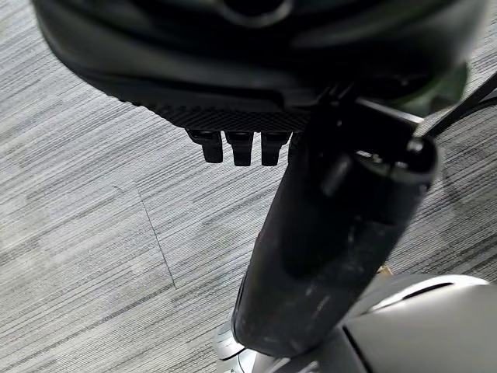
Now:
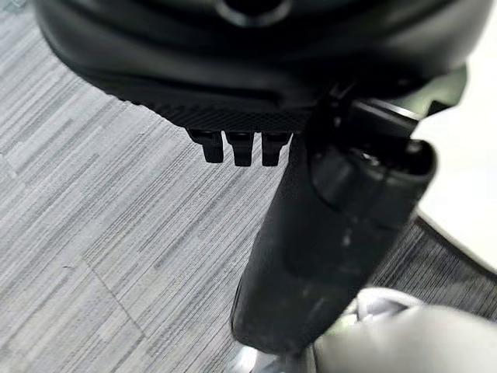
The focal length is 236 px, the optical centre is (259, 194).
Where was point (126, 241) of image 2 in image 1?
[183, 186]
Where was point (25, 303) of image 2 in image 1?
[65, 206]
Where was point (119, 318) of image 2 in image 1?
[155, 258]
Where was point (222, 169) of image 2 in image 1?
hidden
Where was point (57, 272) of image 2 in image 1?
[106, 189]
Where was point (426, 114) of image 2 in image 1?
on the gripper
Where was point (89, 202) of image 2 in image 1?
[156, 131]
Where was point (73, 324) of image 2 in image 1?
[108, 245]
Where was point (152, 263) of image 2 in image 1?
[201, 219]
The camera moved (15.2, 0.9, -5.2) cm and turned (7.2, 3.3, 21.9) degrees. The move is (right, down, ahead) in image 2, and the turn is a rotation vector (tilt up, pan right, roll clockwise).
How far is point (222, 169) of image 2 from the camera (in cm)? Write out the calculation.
Same point in image 1: hidden, so can't triangulate
Estimated depth ≈ 68.0 cm
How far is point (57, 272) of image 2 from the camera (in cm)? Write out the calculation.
Same point in image 1: (106, 189)
Lens distortion: small
With the camera's turn undone = (106, 189) rotated by (-7.2, -3.3, -21.9) degrees = (98, 282)
Shift in x = 98 - 57 = 41 px
Pixels from centre = 98 - 259 = -161 px
Depth = (focal length * move right - pixels from centre * move ahead) / shift = (236 * 15.2 - (-161) * (-5.2)) / 41 = (3587.2 - 837.2) / 41 = 2750 / 41 = 67.1 cm
